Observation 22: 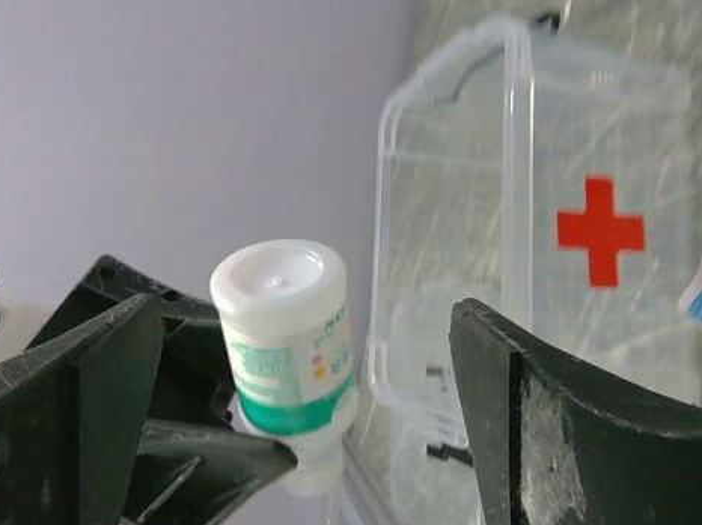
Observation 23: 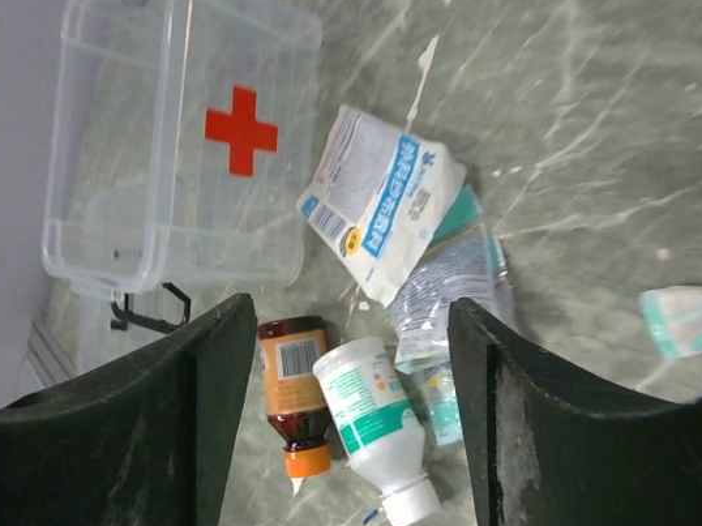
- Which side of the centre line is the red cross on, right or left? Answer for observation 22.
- Right.
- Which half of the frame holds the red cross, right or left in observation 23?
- Left.
